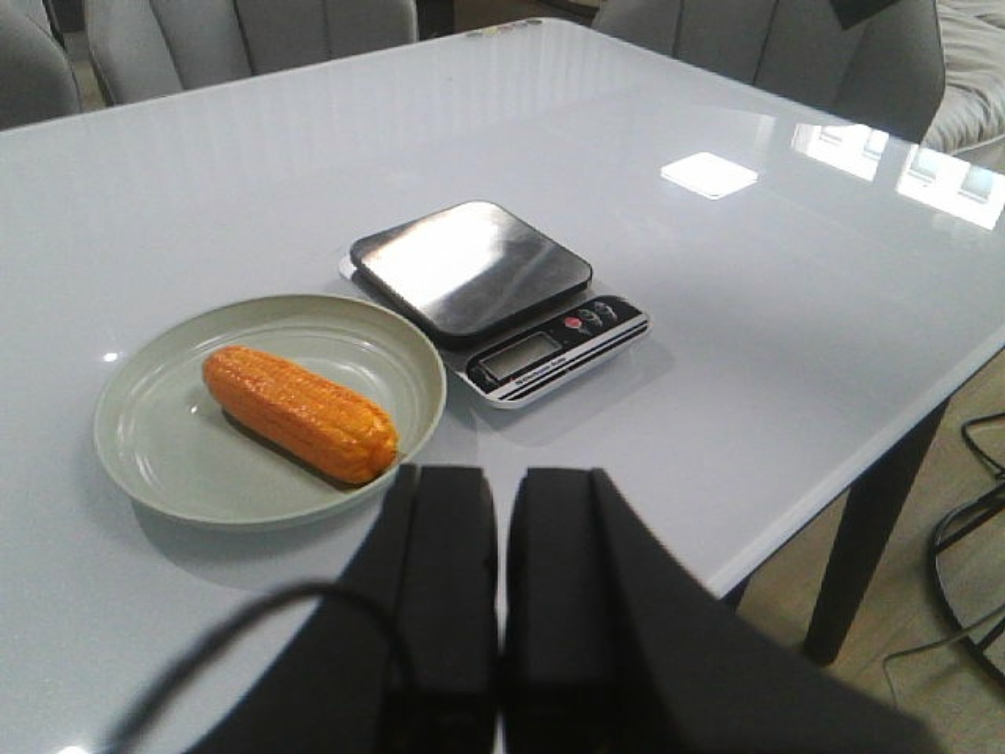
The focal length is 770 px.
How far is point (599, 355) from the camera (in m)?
0.50
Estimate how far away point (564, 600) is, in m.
0.09
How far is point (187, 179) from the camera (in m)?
0.72
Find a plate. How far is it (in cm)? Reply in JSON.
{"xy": [168, 446], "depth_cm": 43.9}
